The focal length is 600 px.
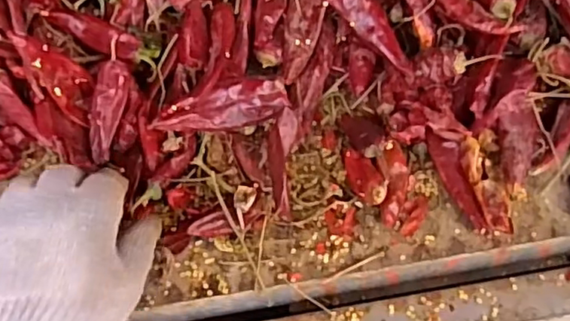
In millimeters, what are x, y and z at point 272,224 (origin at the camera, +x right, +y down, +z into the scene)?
(-9, 50, 467)

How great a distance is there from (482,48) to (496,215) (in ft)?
0.45

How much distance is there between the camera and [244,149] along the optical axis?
1.616 ft

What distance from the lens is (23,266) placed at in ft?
1.16

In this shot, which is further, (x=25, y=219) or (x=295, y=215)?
(x=295, y=215)

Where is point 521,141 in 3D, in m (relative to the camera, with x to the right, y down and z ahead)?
(0.191, -0.015, 0.473)

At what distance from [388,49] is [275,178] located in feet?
0.46

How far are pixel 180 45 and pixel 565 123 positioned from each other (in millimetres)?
327

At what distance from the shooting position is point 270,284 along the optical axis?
444 mm

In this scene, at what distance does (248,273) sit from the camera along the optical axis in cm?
44.9

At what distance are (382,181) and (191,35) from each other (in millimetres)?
200

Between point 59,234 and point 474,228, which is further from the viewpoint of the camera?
point 474,228

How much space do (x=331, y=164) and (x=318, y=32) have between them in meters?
0.11

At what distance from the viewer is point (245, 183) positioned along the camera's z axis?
1.593 feet

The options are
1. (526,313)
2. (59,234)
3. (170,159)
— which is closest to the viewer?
(59,234)

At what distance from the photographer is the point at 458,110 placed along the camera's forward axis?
0.50m

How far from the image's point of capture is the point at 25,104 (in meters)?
0.48

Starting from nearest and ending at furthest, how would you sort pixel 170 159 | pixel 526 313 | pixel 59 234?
1. pixel 59 234
2. pixel 526 313
3. pixel 170 159

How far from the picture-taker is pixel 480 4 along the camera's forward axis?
475mm

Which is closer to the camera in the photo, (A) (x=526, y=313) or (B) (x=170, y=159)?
(A) (x=526, y=313)

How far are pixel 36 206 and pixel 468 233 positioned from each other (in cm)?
30.9

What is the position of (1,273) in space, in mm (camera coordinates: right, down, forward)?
(-164, 66, 355)

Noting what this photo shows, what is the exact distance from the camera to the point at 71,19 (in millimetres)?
505
